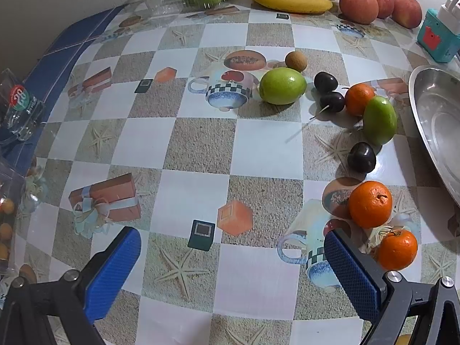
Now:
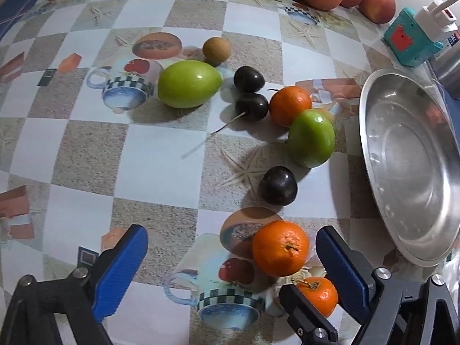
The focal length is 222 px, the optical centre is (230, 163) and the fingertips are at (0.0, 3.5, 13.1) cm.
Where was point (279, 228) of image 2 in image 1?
[369, 184]
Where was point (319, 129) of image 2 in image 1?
[385, 109]
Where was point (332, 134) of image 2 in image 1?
[394, 118]
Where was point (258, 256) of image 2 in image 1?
[356, 209]
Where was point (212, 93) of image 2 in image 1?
[302, 92]
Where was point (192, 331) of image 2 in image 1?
[300, 291]
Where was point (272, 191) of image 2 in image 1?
[358, 161]
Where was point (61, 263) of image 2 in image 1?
[171, 238]
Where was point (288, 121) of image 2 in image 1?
[361, 110]
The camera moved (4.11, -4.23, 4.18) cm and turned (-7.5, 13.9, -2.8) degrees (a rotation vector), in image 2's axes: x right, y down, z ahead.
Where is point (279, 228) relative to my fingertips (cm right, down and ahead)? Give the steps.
Match in image 1: (369, 184)
Lens distortion: large, but it has little effect on this depth
Corrected for the turn = (369, 184) rotated by (7.5, -13.9, 2.8) degrees = (302, 159)
Parallax in y = 159 - 228 = -69 px
Pixels from centre = 159 - 163 = -4 px
Depth = (focal length · move down - pixels from centre · move ahead) / parallax = (222 · (-4.23) - (-4) · 4.18) / (-69) = (-939.06 - (-16.72)) / (-69) = -922.34 / (-69) = 13.4 cm
Right of the camera ≈ 3.1 cm
Down from the camera ≈ 4.1 cm
From the fingertips = (right, down, depth) - fingertips = (3.1, 4.1, 13.4) - (0.0, 3.5, 13.1) = (3.1, 0.6, 0.3) cm
Between the fingers? maybe
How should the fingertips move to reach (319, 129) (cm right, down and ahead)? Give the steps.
Match in image 1: (385, 109)
Lens distortion: too large to triangulate
Depth ≈ 13.8 cm
Right of the camera ≈ 5.9 cm
Down from the camera ≈ -2.2 cm
From the fingertips = (right, down, depth) - fingertips = (5.9, -2.2, 13.8) - (0.0, 3.5, 13.1) = (5.9, -5.7, 0.7) cm
Between the fingers? no
